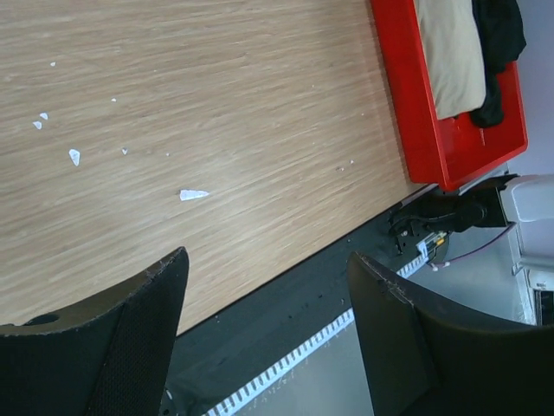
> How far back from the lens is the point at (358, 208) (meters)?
0.538 m or so.
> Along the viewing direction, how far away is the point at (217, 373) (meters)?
Close to 0.415 m.
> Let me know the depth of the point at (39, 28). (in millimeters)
Depth: 319 mm.
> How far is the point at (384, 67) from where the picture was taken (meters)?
About 0.564 m.
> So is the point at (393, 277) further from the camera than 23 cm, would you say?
nope
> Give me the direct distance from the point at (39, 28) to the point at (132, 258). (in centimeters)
Estimated: 24.0 cm.
